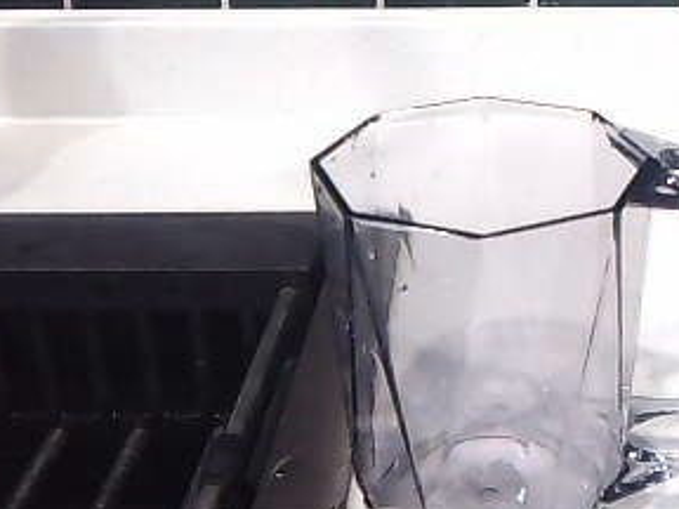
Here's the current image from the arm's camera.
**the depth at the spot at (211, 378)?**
I'd say 0.441m.

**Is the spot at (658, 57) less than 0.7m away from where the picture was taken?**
yes

